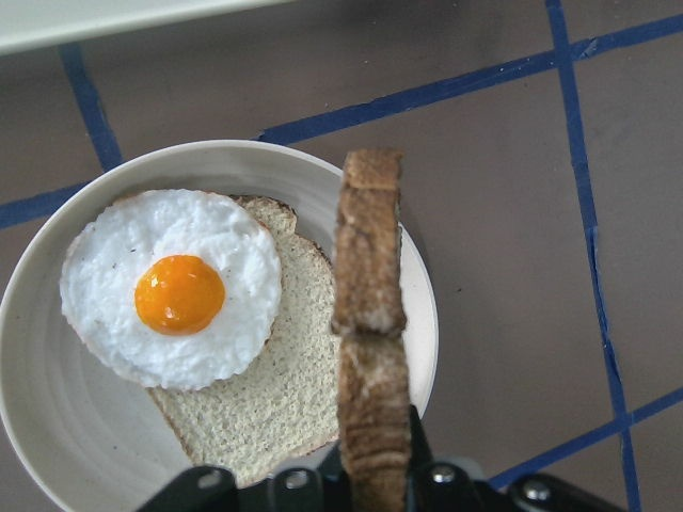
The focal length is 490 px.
In this picture, how far from the camera is the surface at <481, 266>?
Answer:
283 mm
Estimate the distance between the camera and the bread located at <368, 319>.
Answer:
114 mm
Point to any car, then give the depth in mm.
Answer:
no car visible
